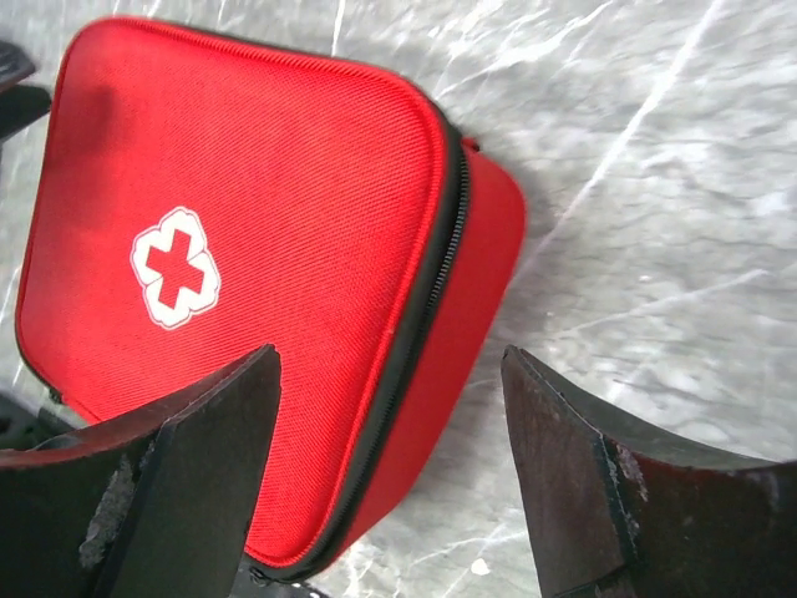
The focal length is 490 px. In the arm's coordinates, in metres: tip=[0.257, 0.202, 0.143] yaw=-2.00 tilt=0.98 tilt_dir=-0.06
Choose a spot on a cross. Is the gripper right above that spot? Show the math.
Cross: pixel (178, 273)
Spot straight below the gripper: (515, 333)
Offset right in the picture ≈ -0.136 m
Offset up in the picture ≈ 0.030 m
Picture right, in the arm's axes = (cos(yaw), sin(yaw)) = (cos(-2.00), sin(-2.00)) = (-0.416, -0.909)
Picture up, in the arm's axes = (-sin(yaw), cos(yaw)) = (0.909, -0.416)
Move = offset right × picture right + offset up × picture up = -0.136 × (-0.416, -0.909) + 0.030 × (0.909, -0.416) = (0.084, 0.111) m
Goal = tip + move = (0.257, 0.202) + (0.084, 0.111) = (0.341, 0.313) m
Distance to move = √(0.084² + 0.111²) = 0.139 m
Lined up (within 0.02 m)? 0.139 ≥ 0.02, so no
